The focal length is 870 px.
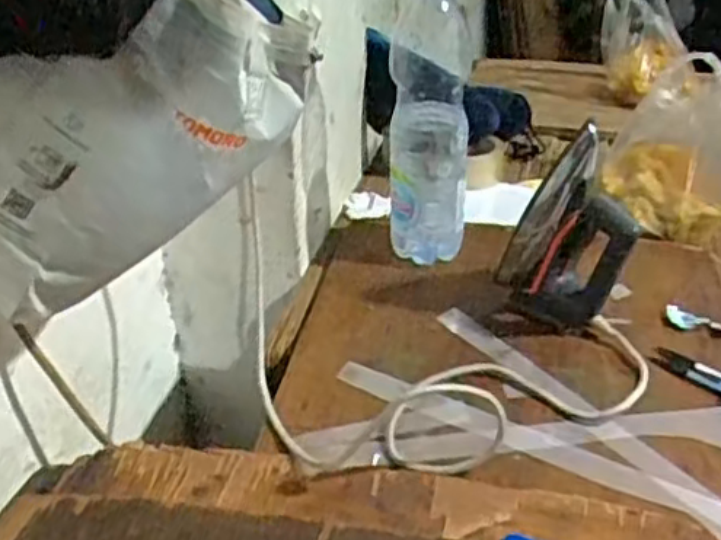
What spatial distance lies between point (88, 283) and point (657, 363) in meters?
0.56

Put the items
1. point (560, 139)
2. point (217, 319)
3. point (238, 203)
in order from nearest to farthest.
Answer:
1. point (238, 203)
2. point (217, 319)
3. point (560, 139)

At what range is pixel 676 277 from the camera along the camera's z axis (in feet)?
3.31

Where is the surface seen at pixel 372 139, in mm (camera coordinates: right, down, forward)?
(18, -199, 1317)

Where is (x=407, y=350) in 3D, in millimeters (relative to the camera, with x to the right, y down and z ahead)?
(49, 83, 906)

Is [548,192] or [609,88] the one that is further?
[609,88]

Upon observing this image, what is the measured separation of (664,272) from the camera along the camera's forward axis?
1.02m

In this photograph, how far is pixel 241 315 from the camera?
3.659 ft

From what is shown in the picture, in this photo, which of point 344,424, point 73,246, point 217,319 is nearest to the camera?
point 73,246

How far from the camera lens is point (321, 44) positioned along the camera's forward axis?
1062 mm

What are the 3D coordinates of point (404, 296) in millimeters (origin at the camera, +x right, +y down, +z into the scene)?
(50, 30, 998)

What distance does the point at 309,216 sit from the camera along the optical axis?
1041 mm

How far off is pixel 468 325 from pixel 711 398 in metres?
0.26

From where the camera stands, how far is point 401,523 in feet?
2.37

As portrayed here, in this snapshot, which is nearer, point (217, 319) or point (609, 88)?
point (217, 319)

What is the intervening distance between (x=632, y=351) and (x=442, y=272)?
237 mm

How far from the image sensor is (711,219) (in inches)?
42.14

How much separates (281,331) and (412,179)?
0.22 m

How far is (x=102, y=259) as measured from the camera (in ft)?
2.07

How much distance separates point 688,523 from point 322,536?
0.30m

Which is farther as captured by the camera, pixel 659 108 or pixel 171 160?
pixel 659 108

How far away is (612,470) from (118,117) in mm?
514

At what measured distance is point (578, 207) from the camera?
0.88 meters
